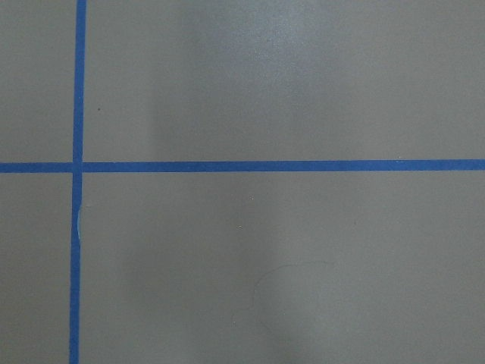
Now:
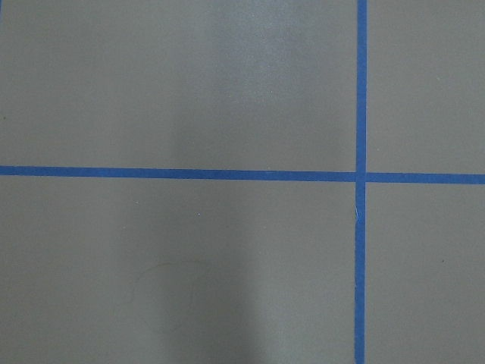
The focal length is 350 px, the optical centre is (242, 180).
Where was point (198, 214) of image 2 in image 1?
[321, 211]
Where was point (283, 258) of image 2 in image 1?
[419, 258]
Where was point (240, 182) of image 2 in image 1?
[368, 173]
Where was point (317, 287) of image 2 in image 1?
[459, 288]
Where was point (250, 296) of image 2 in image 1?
[384, 300]
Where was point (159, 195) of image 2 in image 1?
[277, 190]
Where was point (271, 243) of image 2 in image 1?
[406, 240]
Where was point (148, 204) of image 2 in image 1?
[264, 200]
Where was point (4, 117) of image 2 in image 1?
[99, 109]
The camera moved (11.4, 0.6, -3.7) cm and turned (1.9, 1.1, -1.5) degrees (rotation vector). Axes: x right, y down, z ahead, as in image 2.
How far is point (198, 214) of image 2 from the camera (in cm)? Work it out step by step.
In image 1: (321, 211)
Lens distortion: small
With the camera's turn undone = (321, 211) rotated by (-1.9, -1.1, 1.5) degrees = (313, 225)
Parallax in x = 313 − 198 = 115 px
Pixels from centre = 313 − 242 = 71 px
Depth = (focal length × move right − pixels from centre × move ahead) ÷ parallax = (350 × 11.4 − 71 × (-3.7)) ÷ 115 = (3990 − (-262.7)) ÷ 115 = 4252.7 ÷ 115 = 37.0 cm
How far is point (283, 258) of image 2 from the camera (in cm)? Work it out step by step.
In image 1: (419, 258)
Lens distortion: small
With the camera's turn undone = (419, 258) rotated by (-1.9, -1.1, 1.5) degrees = (410, 274)
Parallax in x = 410 − 283 = 127 px
Pixels from centre = 410 − 242 = 168 px
Depth = (focal length × move right − pixels from centre × move ahead) ÷ parallax = (350 × 11.4 − 168 × (-3.7)) ÷ 127 = (3990 − (-621.6)) ÷ 127 = 4611.6 ÷ 127 = 36.3 cm
